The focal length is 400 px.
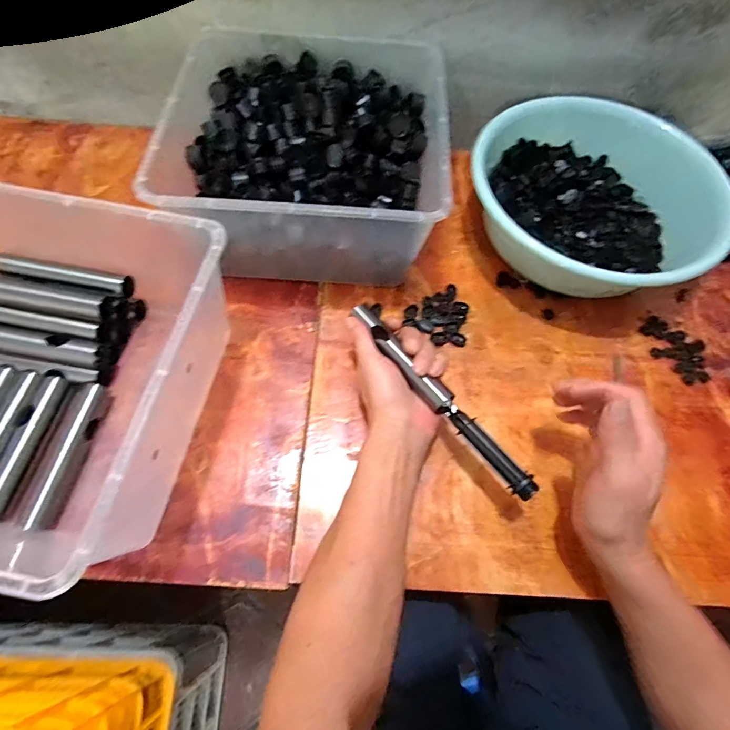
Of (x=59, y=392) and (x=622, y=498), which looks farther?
(x=59, y=392)

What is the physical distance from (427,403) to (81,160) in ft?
2.02

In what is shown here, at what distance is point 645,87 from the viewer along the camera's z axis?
531 millimetres

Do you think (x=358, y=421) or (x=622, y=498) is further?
(x=358, y=421)

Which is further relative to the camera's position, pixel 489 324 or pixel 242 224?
pixel 489 324

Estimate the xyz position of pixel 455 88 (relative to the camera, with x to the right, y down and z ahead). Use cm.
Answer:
(12.1, -37.0, 53.8)

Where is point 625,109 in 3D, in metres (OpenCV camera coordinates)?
(0.330, -0.324, 0.508)

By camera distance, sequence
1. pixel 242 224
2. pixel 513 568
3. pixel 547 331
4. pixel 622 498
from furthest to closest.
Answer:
pixel 547 331
pixel 242 224
pixel 513 568
pixel 622 498

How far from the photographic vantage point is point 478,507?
0.40 meters

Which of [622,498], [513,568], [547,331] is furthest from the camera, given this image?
[547,331]

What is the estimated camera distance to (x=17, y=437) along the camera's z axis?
0.39 metres

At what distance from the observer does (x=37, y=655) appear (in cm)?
64.1

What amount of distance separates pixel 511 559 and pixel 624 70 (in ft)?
2.01

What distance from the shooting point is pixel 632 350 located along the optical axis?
487 millimetres

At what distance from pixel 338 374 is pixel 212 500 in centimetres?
18.4

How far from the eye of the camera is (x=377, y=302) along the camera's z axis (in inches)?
19.62

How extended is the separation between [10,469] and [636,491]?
0.54 meters

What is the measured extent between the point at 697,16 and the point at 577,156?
0.568 ft

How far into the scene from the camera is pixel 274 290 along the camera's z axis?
1.648 ft

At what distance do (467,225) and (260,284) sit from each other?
0.30 meters

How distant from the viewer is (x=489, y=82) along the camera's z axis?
53.8 cm

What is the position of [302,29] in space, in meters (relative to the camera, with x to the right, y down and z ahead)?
(-0.077, -0.411, 0.493)

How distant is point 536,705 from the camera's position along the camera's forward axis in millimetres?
419
